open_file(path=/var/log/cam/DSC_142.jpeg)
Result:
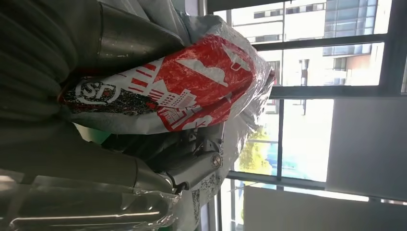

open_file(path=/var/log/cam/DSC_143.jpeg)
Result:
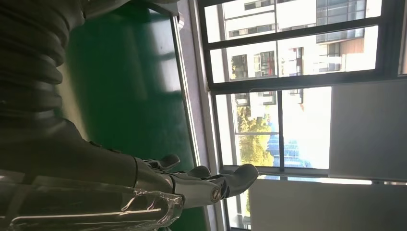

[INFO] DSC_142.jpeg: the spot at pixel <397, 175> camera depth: 5.9ft
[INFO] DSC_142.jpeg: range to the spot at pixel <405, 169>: 5.8ft
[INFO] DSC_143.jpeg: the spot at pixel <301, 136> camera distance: 7.7ft
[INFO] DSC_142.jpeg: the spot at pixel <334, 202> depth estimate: 6.4ft
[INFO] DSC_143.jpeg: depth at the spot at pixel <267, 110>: 8.0ft
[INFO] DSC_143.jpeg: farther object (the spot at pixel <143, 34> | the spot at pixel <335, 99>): The spot at pixel <335, 99>
